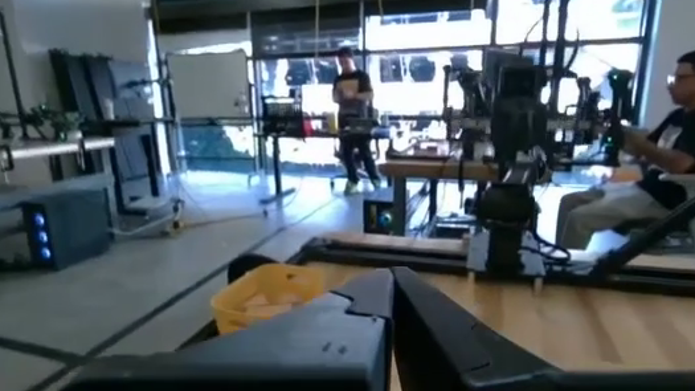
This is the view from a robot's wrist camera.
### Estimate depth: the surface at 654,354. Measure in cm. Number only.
51

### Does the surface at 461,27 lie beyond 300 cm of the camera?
Yes

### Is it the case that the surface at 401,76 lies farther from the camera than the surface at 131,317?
Yes

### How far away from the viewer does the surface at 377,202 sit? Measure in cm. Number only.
285

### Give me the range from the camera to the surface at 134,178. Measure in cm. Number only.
427

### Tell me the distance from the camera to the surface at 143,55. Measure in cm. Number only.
465

